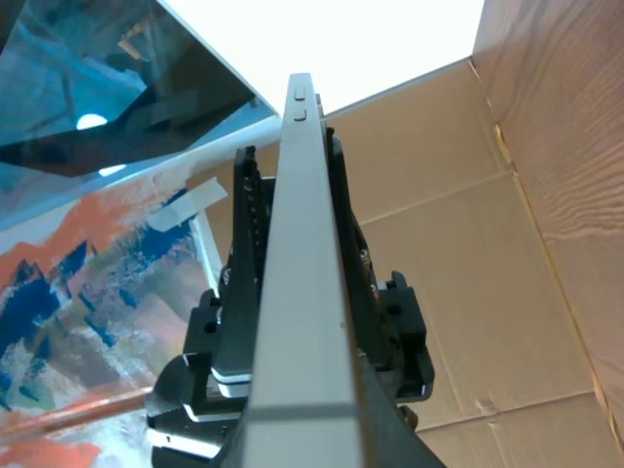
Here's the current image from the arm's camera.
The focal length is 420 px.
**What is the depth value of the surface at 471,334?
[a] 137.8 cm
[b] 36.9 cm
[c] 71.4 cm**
[c]

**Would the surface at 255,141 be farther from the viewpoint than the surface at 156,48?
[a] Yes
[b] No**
[a]

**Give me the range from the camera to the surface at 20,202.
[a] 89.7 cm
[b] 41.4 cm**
[a]

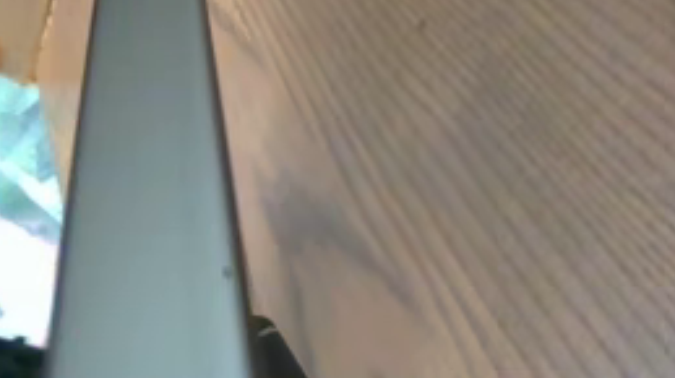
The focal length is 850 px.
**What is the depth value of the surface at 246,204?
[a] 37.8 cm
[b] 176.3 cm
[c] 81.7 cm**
[a]

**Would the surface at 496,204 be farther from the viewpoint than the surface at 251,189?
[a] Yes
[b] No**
[b]

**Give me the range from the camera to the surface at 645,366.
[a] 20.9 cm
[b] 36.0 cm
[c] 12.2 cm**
[a]

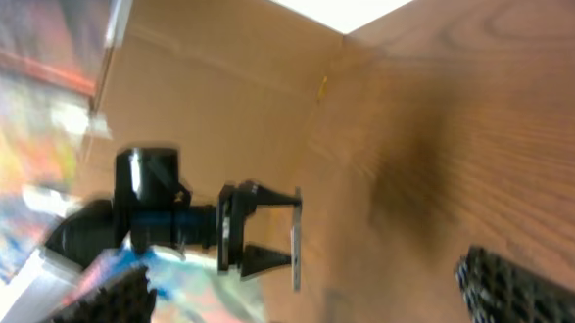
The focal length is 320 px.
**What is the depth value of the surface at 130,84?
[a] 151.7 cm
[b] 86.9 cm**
[b]

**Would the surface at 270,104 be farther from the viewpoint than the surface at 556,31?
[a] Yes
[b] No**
[a]

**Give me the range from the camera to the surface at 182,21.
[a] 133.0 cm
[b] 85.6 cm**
[b]

